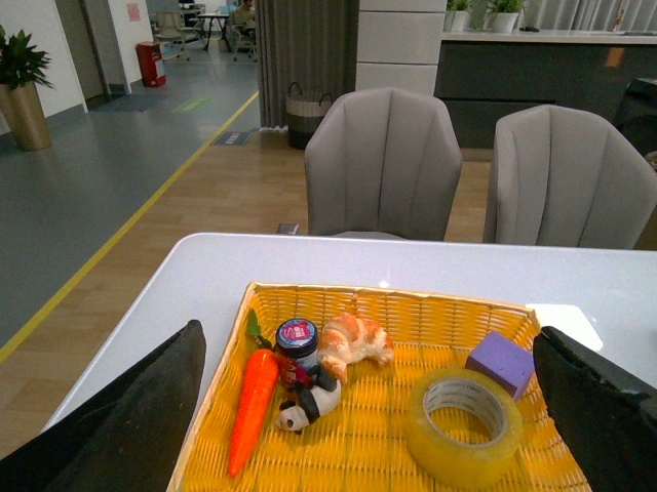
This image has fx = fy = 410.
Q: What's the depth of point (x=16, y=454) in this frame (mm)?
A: 60 millimetres.
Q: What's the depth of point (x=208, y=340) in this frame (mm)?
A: 570 millimetres.
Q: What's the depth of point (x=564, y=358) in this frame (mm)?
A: 87 millimetres.
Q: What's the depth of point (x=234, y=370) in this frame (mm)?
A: 447 millimetres.
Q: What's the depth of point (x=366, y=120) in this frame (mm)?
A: 1020 millimetres.
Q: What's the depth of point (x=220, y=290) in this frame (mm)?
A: 672 millimetres.
